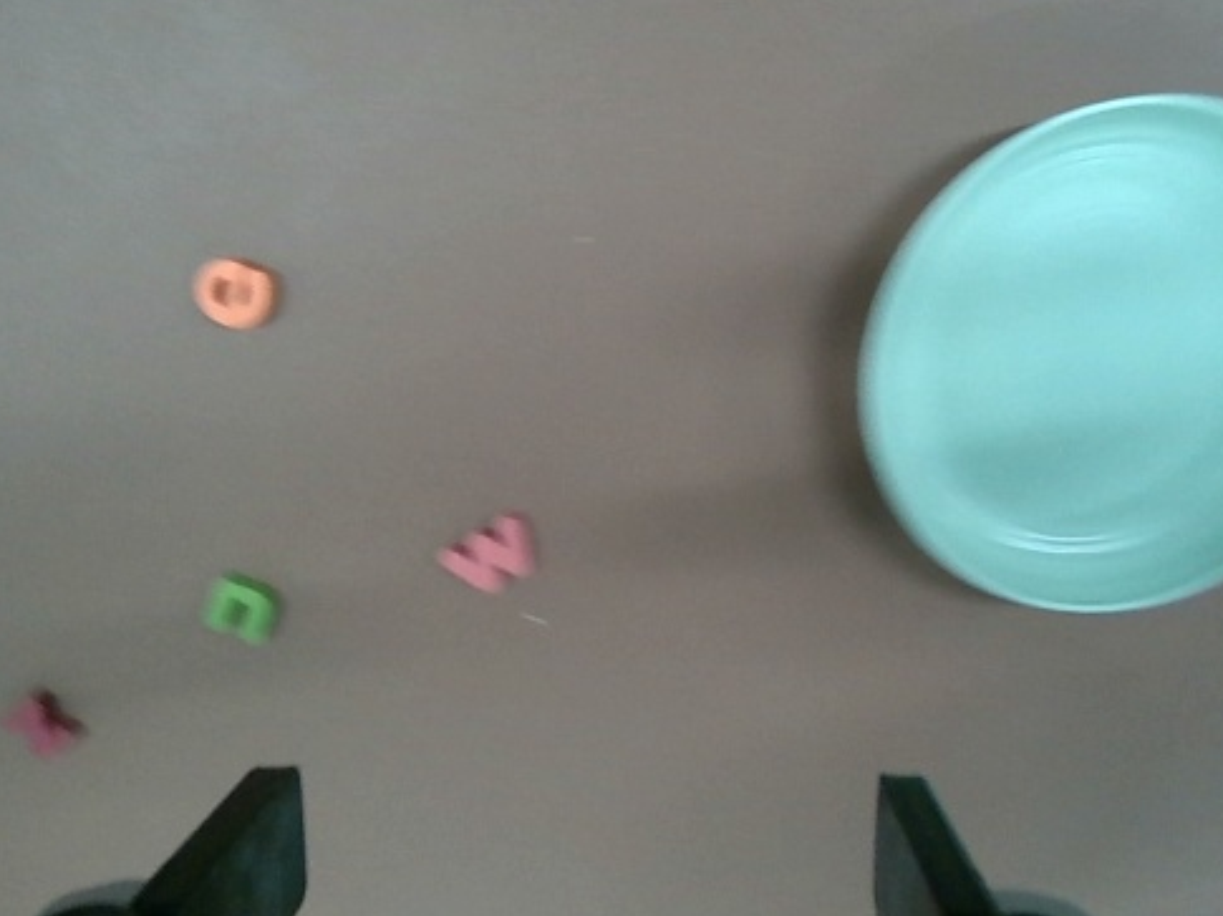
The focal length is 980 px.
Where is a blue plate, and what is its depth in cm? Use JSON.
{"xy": [1128, 341], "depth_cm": 38.4}
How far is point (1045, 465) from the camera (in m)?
0.40
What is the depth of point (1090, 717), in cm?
43.3
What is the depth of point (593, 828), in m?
0.44
